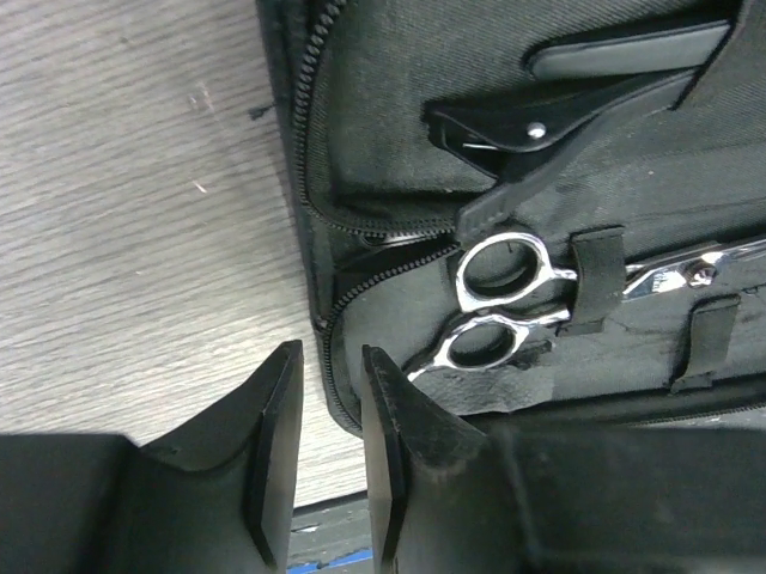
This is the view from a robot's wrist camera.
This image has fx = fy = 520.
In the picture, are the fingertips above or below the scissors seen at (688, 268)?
below
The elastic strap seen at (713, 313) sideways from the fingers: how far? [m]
0.129 m to the right
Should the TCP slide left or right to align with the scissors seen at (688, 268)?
right
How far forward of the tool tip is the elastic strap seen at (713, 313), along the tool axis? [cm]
2.1 cm
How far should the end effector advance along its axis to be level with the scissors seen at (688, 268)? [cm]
2.3 cm
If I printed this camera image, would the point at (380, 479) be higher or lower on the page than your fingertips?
lower
